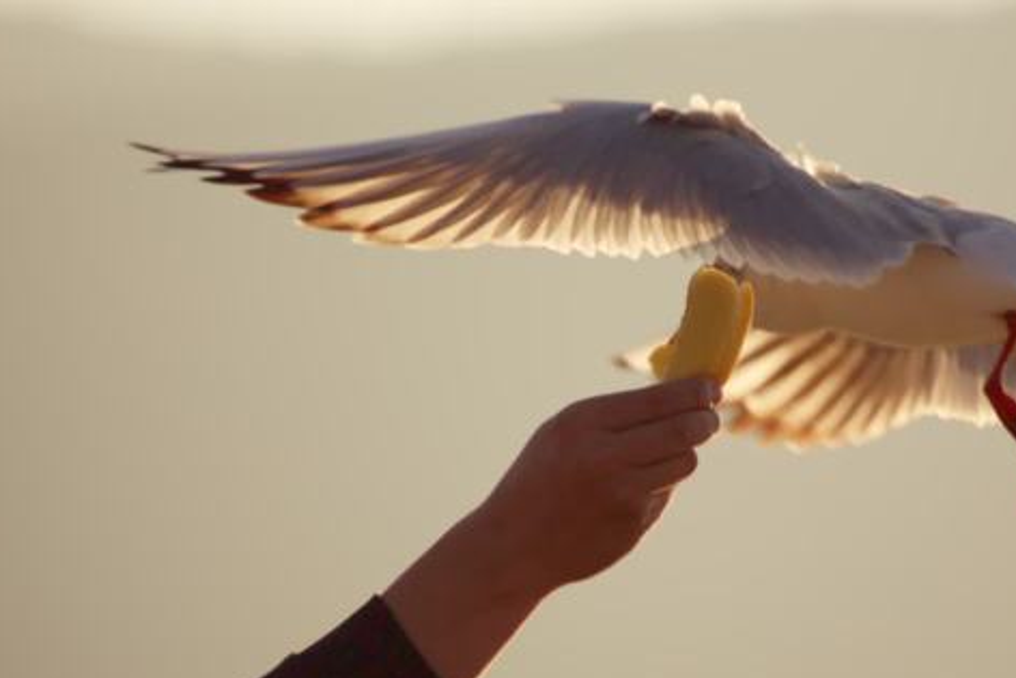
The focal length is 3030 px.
1. What's the grasp width for the yellow food piece? Reply in plain English.
Close to 0.03 m.
2. Please estimate how far the flying seagull at <756, 218> lies from the yellow food piece at <707, 328>. Reply in plain English.
I get 0.24 m.
3. Quick one: depth of the flying seagull at <756, 218>? Reply in plain English.
1.53 m from the camera.
